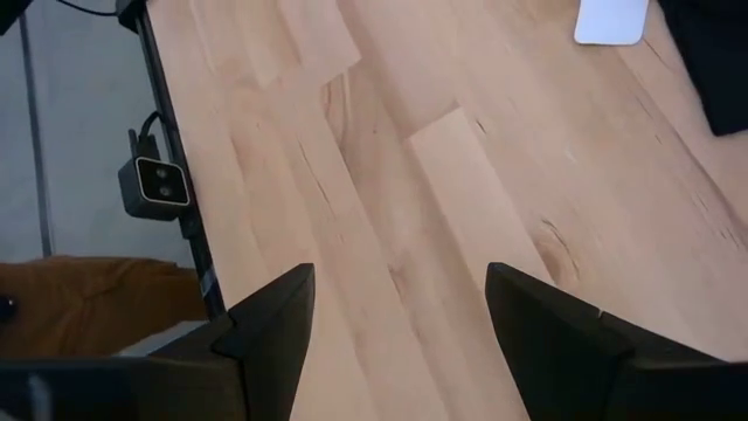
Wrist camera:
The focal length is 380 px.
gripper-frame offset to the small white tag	right: 0.134 meters, up: 0.086 meters, forward: 0.157 meters
